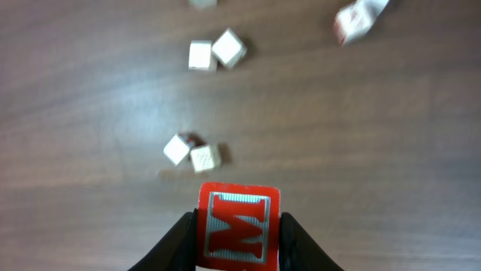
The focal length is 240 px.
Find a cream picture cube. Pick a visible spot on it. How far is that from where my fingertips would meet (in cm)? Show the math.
Where the fingertips would meet: at (237, 224), depth ≈ 9.5 cm
Cream picture cube: at (229, 50), depth ≈ 30.9 cm
Ahead = object depth − fingertip depth = 30.9 − 9.5 = 21.4 cm
Right of the fingertips ≈ -1.1 cm
Down from the fingertips ≈ -14.2 cm
Straight-line distance = √(ahead² + right² + down²) = √(21.4² + (-1.1)² + (-14.2)²) = 25.7 cm
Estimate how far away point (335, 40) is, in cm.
30.3
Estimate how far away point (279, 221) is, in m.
0.09
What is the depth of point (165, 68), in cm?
36.4
